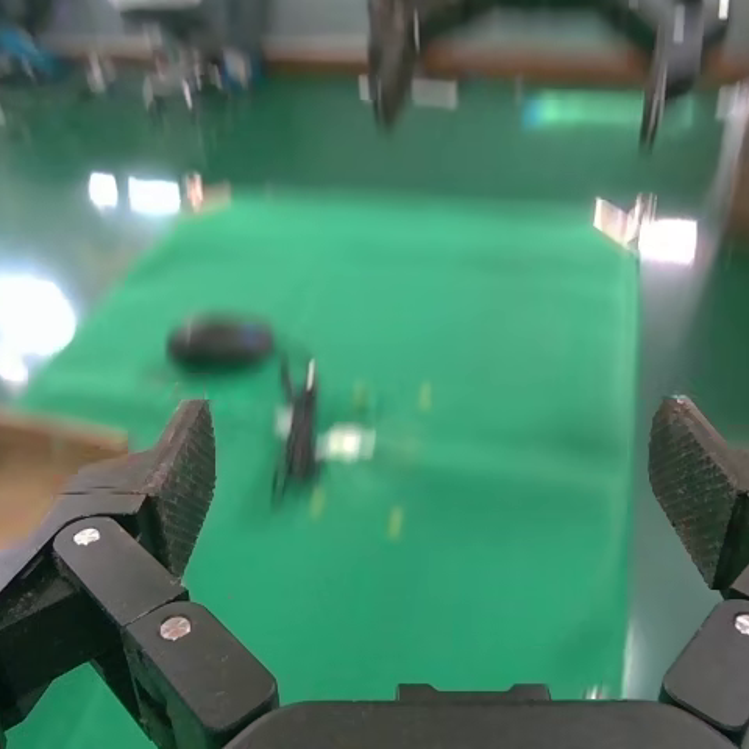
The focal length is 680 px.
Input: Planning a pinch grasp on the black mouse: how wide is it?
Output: ~2.1 inches
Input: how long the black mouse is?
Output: ~4.3 inches
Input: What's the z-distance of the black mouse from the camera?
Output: ~26.5 inches
